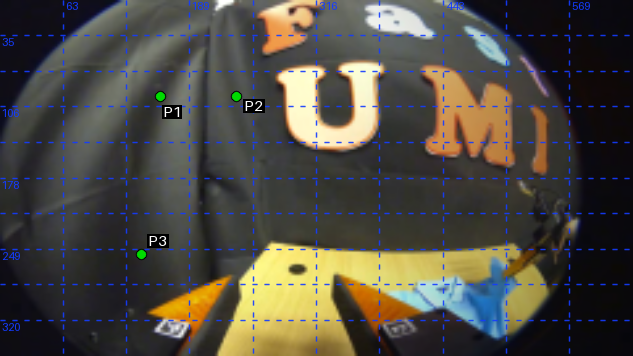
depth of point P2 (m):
0.628
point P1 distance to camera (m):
0.398
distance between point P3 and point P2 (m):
0.674
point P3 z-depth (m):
0.335
